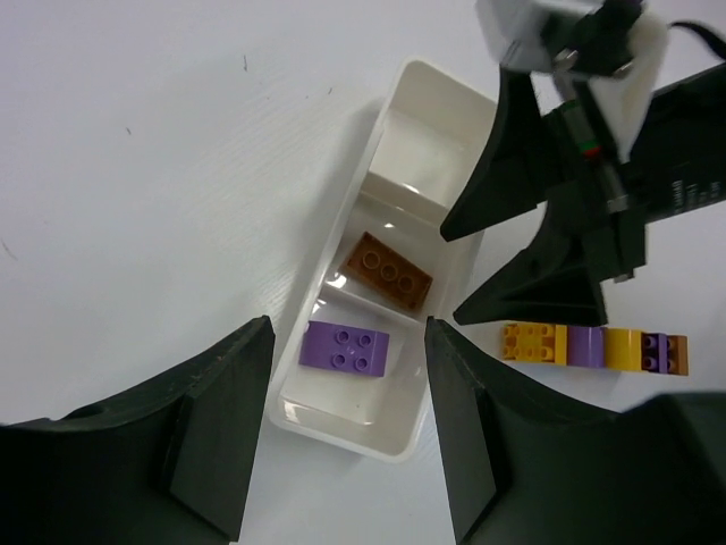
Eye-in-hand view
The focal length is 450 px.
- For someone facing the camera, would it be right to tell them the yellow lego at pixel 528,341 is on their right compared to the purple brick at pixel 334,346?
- no
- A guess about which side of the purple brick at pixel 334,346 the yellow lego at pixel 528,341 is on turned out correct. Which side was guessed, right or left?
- right
